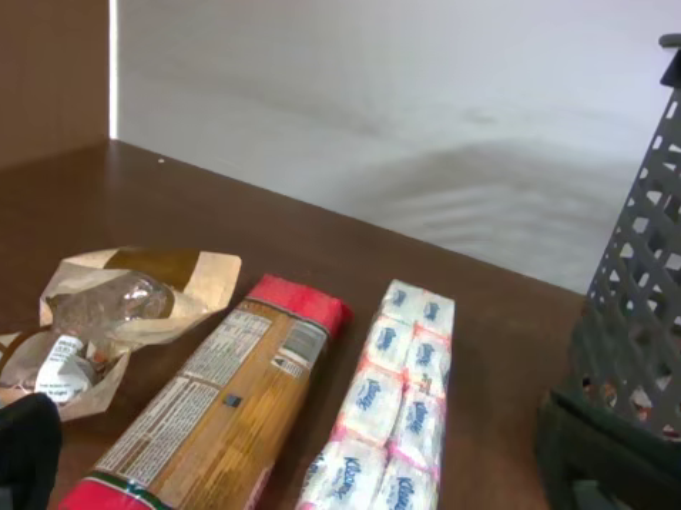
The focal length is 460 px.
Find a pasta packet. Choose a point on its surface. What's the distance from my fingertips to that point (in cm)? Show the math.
Where the fingertips would meet: at (306, 417), depth ≈ 9.5 cm
Pasta packet: at (210, 410), depth ≈ 27.1 cm
Ahead = object depth - fingertip depth = 27.1 - 9.5 = 17.6 cm
Right of the fingertips ≈ -5.8 cm
Down from the fingertips ≈ 5.8 cm
Total distance = √(ahead² + right² + down²) = √(17.6² + (-5.8)² + 5.8²) = 19.4 cm
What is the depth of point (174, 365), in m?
0.339
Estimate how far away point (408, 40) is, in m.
0.546
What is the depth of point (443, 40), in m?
0.532
